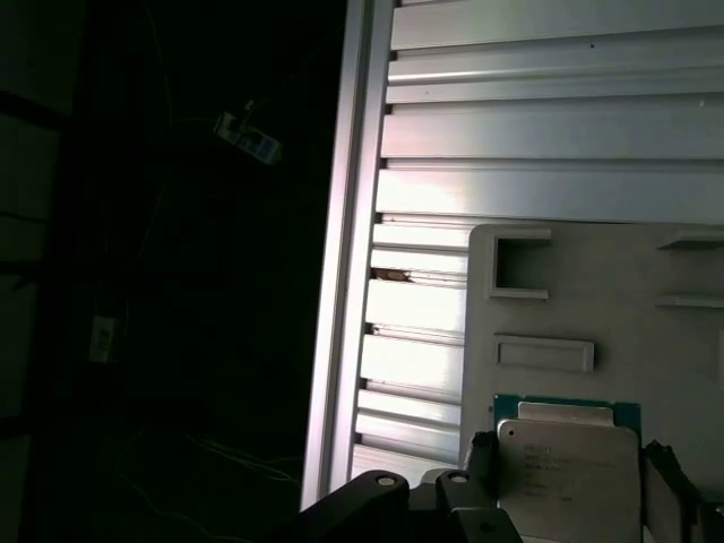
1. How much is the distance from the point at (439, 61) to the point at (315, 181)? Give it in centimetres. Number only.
89
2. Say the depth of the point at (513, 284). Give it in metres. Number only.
0.26
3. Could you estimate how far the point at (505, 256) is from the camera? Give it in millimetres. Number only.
268
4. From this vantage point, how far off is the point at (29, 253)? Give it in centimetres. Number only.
140
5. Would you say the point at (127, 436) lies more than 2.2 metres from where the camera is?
No
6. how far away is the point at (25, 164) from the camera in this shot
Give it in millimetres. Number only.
1352
